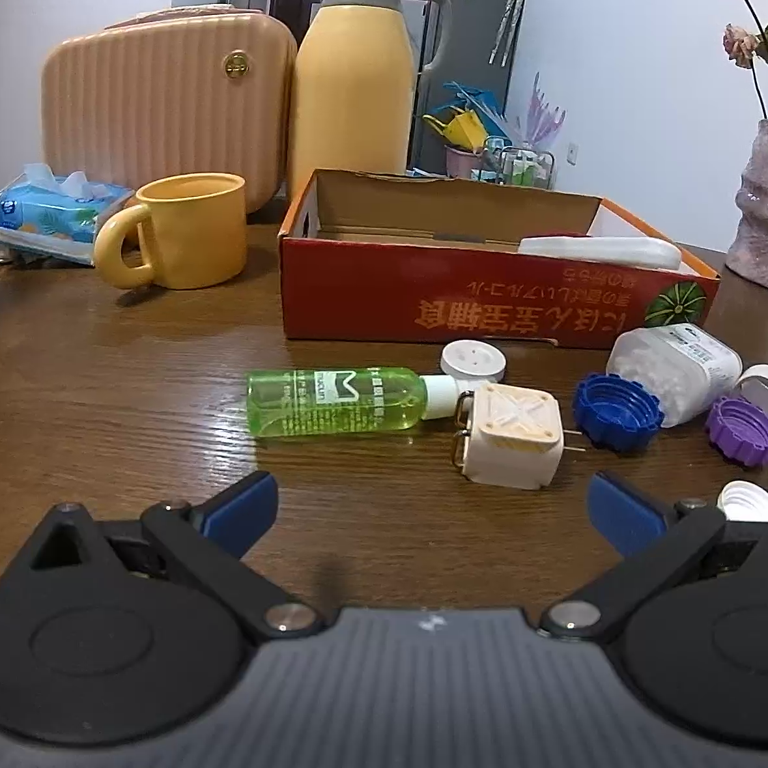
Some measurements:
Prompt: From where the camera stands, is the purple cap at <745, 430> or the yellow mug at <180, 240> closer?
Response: The purple cap is closer.

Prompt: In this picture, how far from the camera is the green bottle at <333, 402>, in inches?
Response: The camera is 8.7 inches from the green bottle at <333, 402>.

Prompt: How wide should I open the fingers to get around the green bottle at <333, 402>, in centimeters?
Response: Somewhere near 3.0 centimeters.

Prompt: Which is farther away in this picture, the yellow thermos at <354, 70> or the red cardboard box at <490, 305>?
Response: The yellow thermos sits farther back.

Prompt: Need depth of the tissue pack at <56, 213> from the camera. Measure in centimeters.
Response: 33.5 centimeters from the camera.

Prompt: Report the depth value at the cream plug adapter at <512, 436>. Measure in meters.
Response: The cream plug adapter at <512, 436> sits about 0.209 meters away.

